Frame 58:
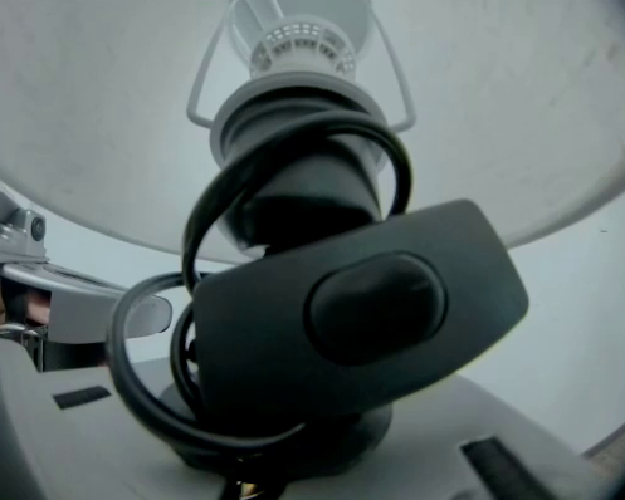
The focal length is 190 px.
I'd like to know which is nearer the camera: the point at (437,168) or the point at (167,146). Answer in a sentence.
Between the point at (437,168) and the point at (167,146), the one that comes first in depth is the point at (167,146).
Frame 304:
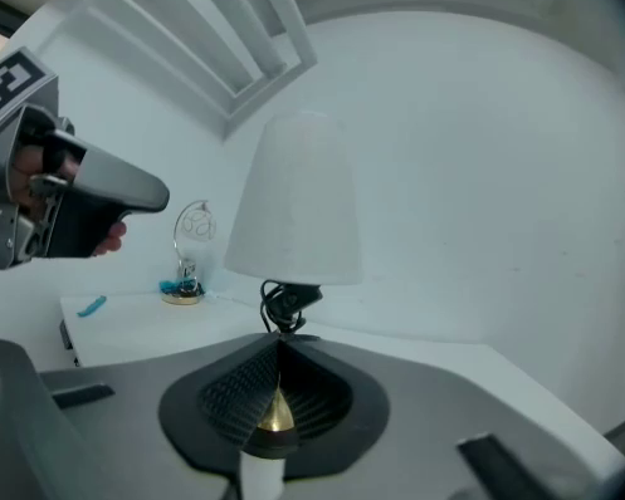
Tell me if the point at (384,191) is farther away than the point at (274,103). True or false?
False.
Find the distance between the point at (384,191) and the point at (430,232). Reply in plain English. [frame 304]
Straight-line distance, the point at (384,191) to the point at (430,232): 21.2 centimeters.
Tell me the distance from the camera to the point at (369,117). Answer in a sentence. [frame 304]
Relative to the camera, the point at (369,117) sits at a depth of 68.6 centimeters.
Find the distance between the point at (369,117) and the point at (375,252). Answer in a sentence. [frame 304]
Going straight from the point at (369,117) to the point at (375,252) covers 54.8 centimeters.
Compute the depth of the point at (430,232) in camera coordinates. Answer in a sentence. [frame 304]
The image puts the point at (430,232) at a depth of 61.5 centimeters.
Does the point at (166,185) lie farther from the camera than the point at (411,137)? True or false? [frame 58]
False.
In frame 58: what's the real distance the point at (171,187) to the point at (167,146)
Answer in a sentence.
The distance from the point at (171,187) to the point at (167,146) is 18.7 centimeters.
